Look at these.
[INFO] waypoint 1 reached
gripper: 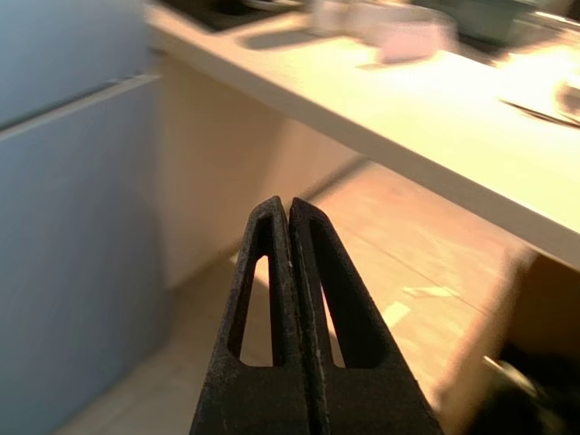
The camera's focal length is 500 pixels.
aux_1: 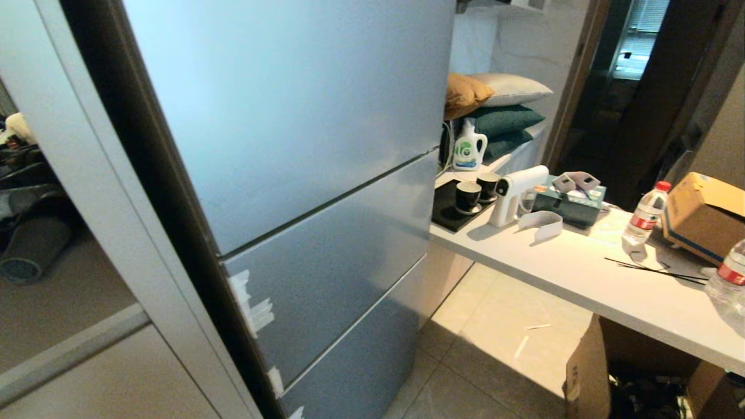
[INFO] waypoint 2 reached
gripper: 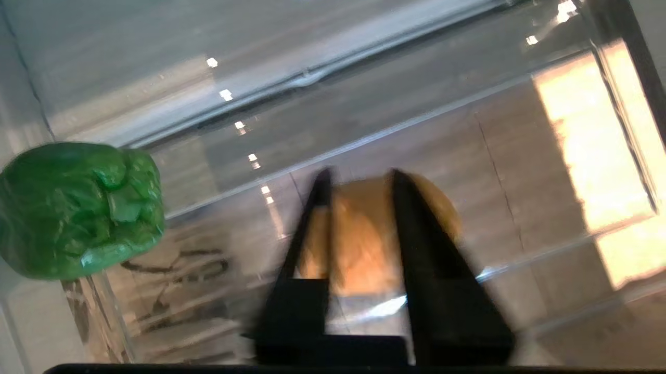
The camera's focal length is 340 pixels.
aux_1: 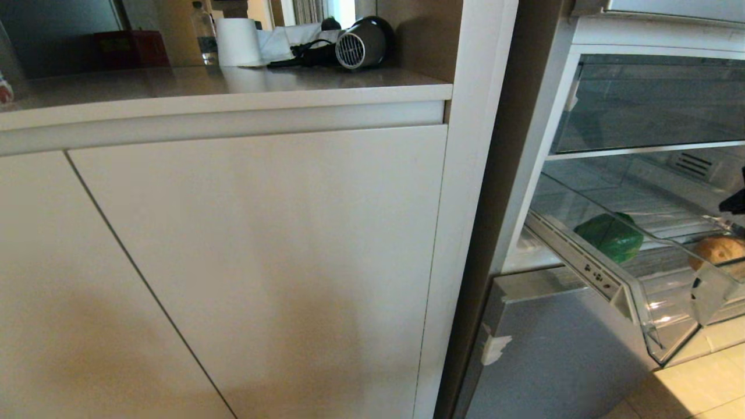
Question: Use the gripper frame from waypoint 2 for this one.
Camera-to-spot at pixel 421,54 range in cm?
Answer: 27.8 cm from the camera.

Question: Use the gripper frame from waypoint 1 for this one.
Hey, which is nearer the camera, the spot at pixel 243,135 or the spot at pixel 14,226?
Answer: The spot at pixel 14,226 is in front.

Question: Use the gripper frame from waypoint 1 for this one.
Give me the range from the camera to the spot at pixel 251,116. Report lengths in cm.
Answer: Around 117.8 cm.

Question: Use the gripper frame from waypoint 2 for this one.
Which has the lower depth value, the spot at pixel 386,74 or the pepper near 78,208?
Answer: I'd say the pepper near 78,208.

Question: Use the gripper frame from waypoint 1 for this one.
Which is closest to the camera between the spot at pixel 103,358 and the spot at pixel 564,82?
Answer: It looks like the spot at pixel 564,82 is nearer.

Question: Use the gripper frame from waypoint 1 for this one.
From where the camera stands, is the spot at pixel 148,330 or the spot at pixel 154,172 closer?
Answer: The spot at pixel 154,172 is closer to the camera.

